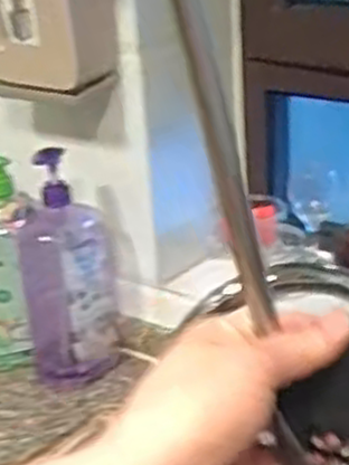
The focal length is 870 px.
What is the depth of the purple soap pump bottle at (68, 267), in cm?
104.1
